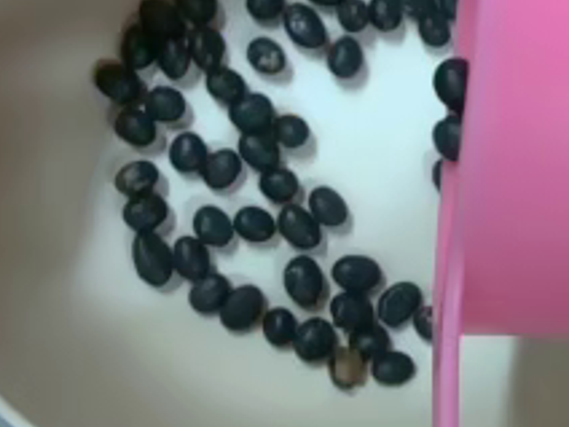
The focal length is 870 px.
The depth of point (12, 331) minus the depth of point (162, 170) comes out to -5 cm.
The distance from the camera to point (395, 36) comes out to 23 cm.
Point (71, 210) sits 21 cm from the camera.
